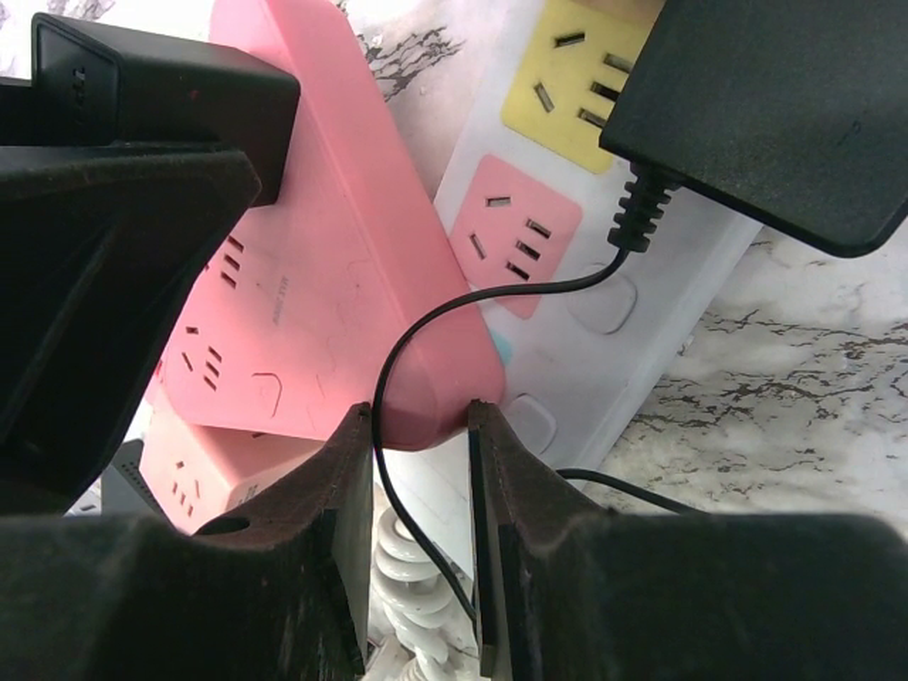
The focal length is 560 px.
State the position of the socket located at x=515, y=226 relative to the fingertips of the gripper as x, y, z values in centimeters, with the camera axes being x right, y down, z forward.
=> (2.1, -5.0, -0.4)
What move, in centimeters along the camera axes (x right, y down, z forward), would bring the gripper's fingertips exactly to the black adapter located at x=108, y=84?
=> (-5.8, -6.7, -4.9)
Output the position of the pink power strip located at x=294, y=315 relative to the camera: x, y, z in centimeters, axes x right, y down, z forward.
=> (-4.6, -0.8, 15.7)
